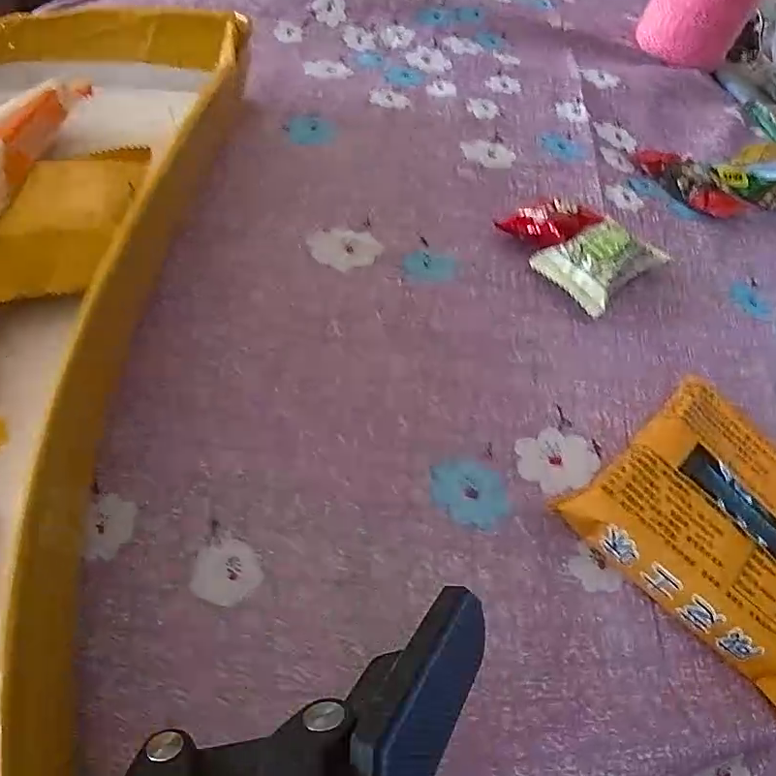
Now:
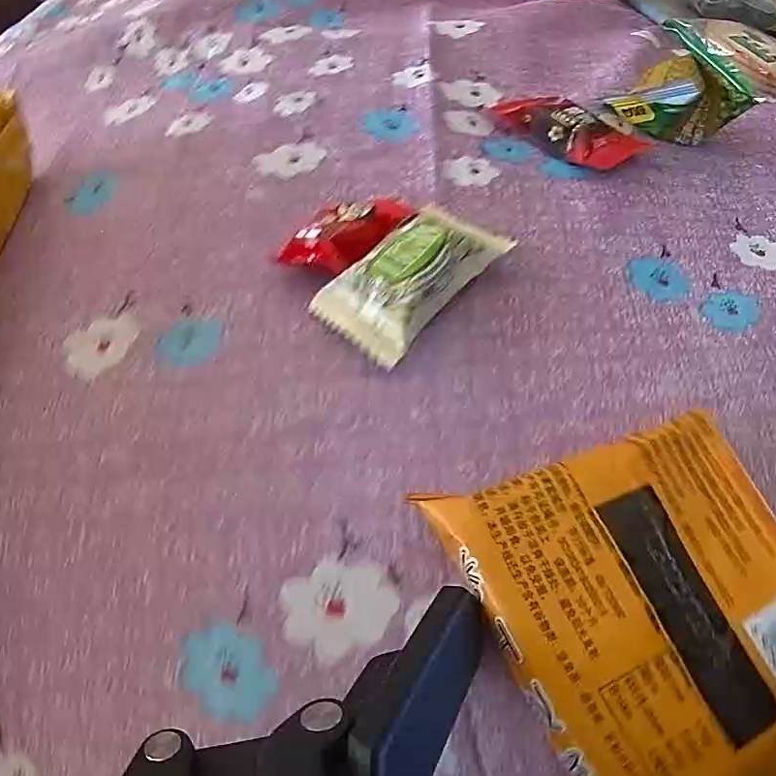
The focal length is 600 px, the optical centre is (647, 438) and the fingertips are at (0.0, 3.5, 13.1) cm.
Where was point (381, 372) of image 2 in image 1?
[584, 319]
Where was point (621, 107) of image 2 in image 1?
[724, 171]
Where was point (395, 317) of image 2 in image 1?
[600, 284]
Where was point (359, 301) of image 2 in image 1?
[572, 268]
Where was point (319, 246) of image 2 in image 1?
[546, 225]
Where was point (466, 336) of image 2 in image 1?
[633, 309]
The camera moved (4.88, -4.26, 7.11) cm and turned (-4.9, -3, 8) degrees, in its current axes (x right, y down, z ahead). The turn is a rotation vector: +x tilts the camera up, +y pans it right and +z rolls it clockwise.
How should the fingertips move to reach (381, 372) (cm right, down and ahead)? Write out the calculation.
Match in image 1: (584, 319)
Lens distortion: too large to triangulate
Estimated depth ≈ 14.6 cm
Right of the camera ≈ -7.0 cm
Down from the camera ≈ -1.7 cm
Offset = (right, down, depth) - fingertips = (-7.0, -1.7, 14.6) - (0.0, 3.5, 13.1) = (-7.0, -5.2, 1.5) cm
Between the fingers? no
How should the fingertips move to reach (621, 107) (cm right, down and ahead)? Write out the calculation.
Match in image 1: (724, 171)
Lens distortion: too large to triangulate
Estimated depth ≈ 23.8 cm
Right of the camera ≈ -1.2 cm
Down from the camera ≈ -14.8 cm
Offset = (right, down, depth) - fingertips = (-1.2, -14.8, 23.8) - (0.0, 3.5, 13.1) = (-1.2, -18.3, 10.7) cm
Between the fingers? no
